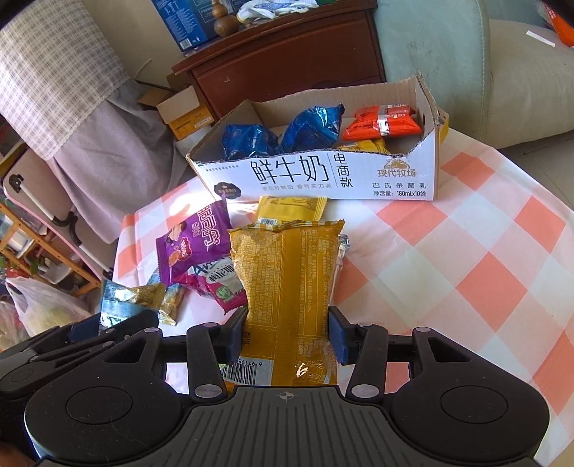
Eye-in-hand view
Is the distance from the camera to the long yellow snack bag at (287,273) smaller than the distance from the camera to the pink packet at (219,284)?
Yep.
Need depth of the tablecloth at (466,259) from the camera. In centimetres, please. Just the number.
20.5
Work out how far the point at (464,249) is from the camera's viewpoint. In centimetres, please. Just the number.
21.1
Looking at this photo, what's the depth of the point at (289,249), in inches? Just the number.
5.3
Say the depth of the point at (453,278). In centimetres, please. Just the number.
20.1
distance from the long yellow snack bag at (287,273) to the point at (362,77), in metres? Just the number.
0.641
